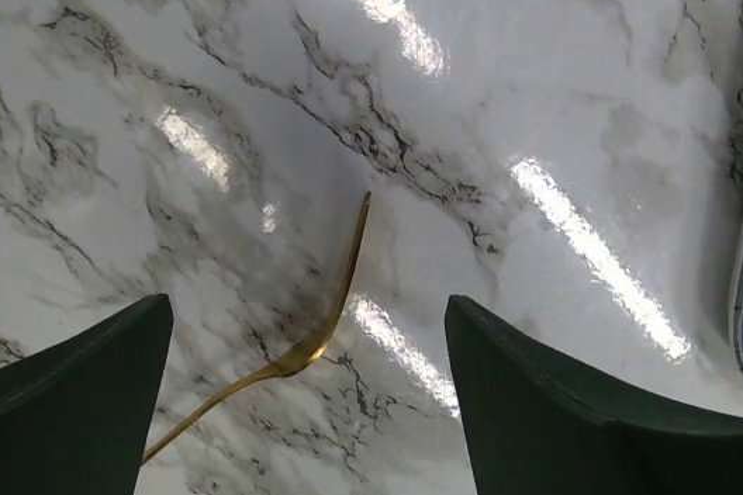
Question: Let me know the depth of the golden fork. A rough figure will do.
Answer: about 202 millimeters

